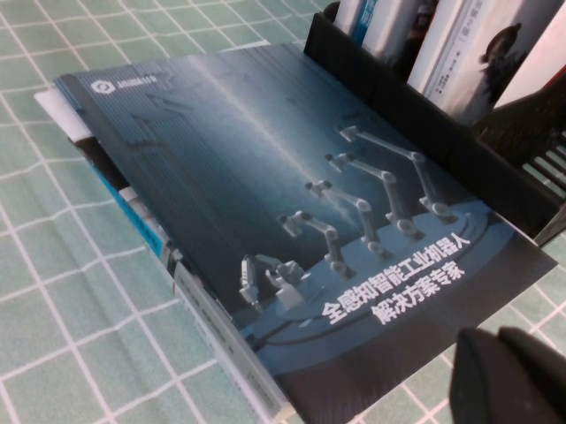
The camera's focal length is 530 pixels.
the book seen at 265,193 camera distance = 0.331 meters
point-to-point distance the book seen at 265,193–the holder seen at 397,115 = 0.141 meters
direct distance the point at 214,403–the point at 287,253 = 0.088 meters
